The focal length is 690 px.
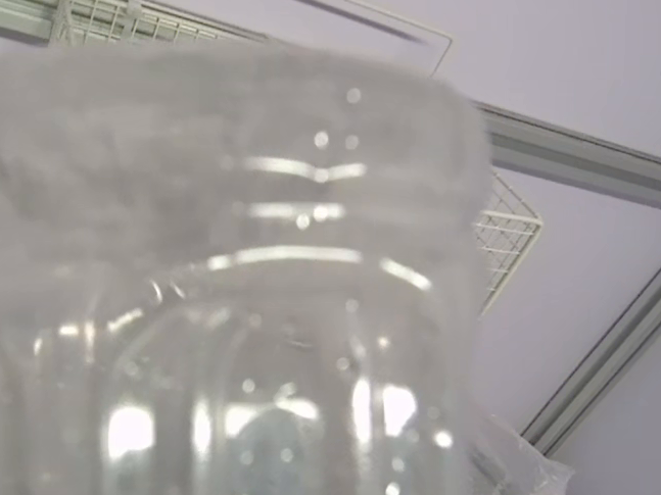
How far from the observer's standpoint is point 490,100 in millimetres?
581

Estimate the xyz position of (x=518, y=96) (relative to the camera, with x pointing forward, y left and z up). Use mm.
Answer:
(591, -140, 109)

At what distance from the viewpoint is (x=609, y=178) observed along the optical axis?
26.30 inches

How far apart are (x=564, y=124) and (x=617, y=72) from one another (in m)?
0.051

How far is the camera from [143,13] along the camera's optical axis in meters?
0.404

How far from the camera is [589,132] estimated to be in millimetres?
650

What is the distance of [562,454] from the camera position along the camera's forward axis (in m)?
0.922

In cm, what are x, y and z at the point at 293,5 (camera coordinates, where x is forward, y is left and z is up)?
(45.9, 2.8, 14.6)

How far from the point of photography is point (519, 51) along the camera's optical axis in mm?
563

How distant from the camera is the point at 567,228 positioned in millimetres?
721

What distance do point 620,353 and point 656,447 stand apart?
0.101 metres

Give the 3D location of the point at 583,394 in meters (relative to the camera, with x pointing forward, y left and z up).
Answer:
(0.889, -0.291, -0.167)

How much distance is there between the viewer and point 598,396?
89.0 centimetres

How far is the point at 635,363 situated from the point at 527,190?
0.316 meters

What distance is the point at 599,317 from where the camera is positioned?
2.752 feet
